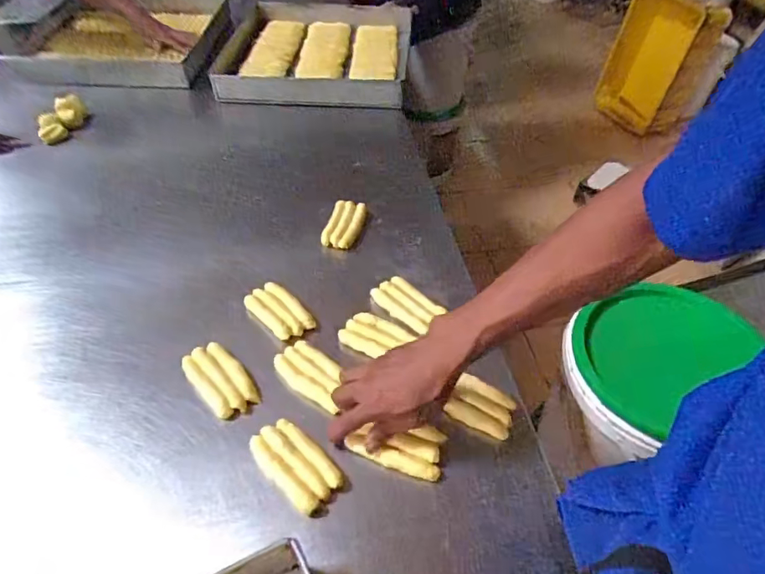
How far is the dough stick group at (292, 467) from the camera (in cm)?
53.2
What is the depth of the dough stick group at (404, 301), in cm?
67.9
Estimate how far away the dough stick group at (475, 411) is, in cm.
57.3
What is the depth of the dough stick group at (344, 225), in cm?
79.4
